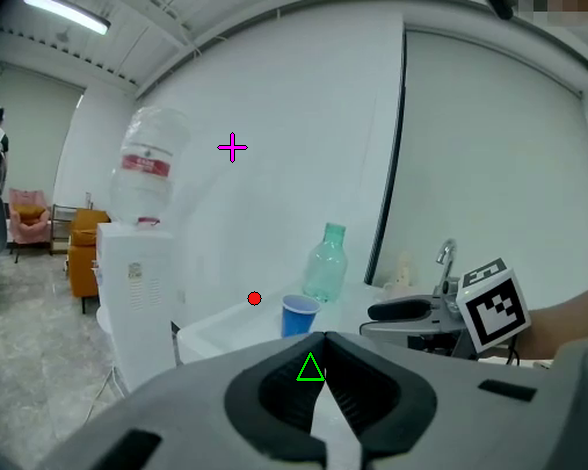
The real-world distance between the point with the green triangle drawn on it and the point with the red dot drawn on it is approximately 0.34 m.
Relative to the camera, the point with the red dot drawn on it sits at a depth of 0.40 m.
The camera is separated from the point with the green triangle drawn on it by 0.08 m.
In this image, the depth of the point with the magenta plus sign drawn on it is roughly 0.94 m.
